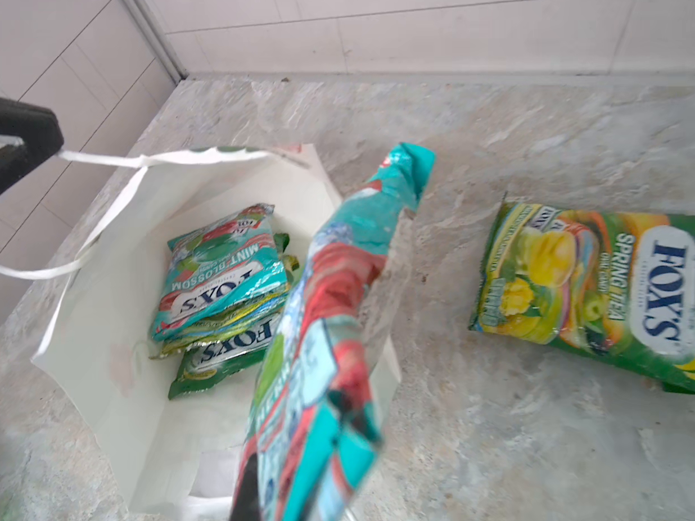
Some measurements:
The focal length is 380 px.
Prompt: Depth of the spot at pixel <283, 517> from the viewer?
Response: Around 6.0 centimetres.

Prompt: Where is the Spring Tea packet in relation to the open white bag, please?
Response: It is lying on the surface to the right of the bag.

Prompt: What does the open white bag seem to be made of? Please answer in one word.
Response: Paper

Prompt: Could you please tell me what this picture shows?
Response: A colourful teal and red packet is in the foreground in front of an open white bag holding Fox's candy packets, with another Fox's packet lying on a marbled grey surface.

